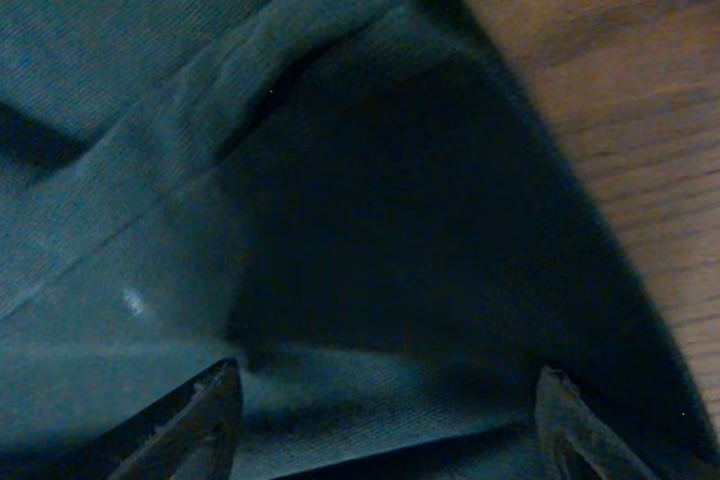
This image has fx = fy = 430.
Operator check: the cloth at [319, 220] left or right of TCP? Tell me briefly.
Hmm, left.
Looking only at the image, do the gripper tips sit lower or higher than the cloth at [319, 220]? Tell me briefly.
The gripper tips are lower in the image.
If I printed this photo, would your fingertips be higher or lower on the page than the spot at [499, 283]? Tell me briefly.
In the photo, the fingertips appear lower than the spot at [499, 283].
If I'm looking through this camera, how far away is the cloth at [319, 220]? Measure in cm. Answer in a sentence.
It's 9.4 centimetres away.
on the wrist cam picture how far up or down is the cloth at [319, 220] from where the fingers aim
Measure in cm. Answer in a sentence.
I'd say 3.5 centimetres up.
